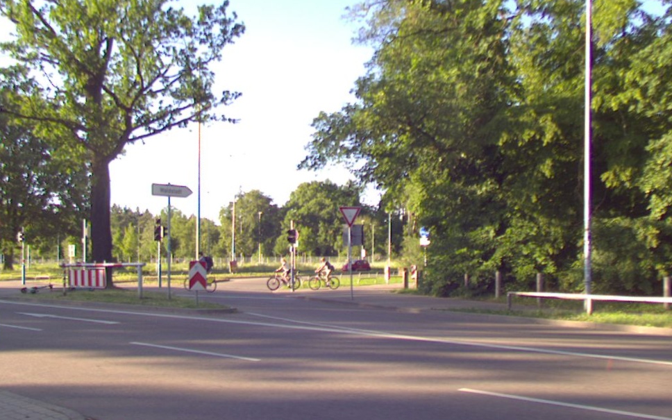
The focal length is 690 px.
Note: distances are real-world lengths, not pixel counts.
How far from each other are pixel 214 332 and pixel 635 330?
838 centimetres

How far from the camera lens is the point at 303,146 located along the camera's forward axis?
1120 inches

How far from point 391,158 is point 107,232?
175ft

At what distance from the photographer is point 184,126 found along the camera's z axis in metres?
30.3

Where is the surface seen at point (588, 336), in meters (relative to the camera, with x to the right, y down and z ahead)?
(4.73, 2.33, 13.45)

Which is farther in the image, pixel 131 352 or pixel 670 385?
pixel 131 352

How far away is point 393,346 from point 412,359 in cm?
128

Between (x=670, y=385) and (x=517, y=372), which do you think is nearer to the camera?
(x=670, y=385)

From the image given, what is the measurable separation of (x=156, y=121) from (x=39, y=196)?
52.7 m

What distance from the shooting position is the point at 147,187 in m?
19.5

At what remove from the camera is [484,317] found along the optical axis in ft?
57.9

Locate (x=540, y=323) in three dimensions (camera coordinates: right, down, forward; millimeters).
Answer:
(4614, 2537, 16164)

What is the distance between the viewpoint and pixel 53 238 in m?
67.9

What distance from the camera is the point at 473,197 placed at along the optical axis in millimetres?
25604

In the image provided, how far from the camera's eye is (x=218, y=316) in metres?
16.5

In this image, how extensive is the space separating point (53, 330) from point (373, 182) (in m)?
15.6

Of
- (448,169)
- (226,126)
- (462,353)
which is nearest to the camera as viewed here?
(462,353)

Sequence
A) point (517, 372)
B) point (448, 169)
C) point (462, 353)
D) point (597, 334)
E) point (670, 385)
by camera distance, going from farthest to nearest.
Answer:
point (448, 169)
point (597, 334)
point (462, 353)
point (517, 372)
point (670, 385)

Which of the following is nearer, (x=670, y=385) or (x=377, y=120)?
(x=670, y=385)

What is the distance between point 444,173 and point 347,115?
16.8ft

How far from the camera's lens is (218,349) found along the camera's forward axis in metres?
10.7

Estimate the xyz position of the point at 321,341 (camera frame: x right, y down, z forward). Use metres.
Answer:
(-0.27, 2.19, 11.84)

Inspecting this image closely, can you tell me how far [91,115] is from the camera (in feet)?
86.9
